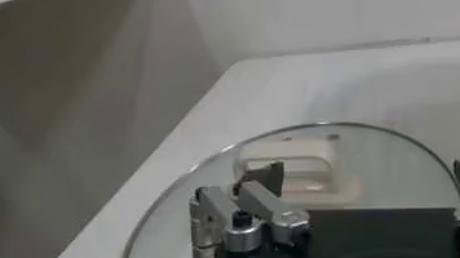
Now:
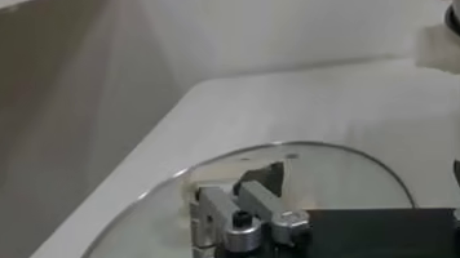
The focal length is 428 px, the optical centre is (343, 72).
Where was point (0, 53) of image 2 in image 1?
[47, 30]
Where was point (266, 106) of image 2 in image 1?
[304, 87]
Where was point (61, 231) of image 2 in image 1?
[114, 201]
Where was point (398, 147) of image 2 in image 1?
[439, 131]
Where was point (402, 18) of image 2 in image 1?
[440, 1]
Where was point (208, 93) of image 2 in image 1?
[246, 73]
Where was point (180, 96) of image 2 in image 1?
[217, 75]
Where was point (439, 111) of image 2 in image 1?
out of view
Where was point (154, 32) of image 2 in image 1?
[193, 12]
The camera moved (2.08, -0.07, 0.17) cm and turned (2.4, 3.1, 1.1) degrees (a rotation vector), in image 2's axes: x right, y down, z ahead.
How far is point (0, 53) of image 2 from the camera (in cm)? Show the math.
Same point in image 1: (47, 30)
Lens distortion: too large to triangulate
Estimated depth ≈ 78.7 cm
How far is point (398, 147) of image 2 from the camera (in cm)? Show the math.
Same point in image 1: (439, 131)
Lens distortion: small
With the camera's turn undone = (439, 131) rotated by (-2.4, -3.1, -1.1) degrees = (417, 147)
Parallax in x = 417 − 398 = 19 px
Pixels from centre = 417 − 343 = 74 px
Depth = (focal length × move right − pixels from centre × move ahead) ÷ parallax = (428 × 2.08 − 74 × 0.17) ÷ 19 = (890.24 − 12.58) ÷ 19 = 877.66 ÷ 19 = 46.2 cm
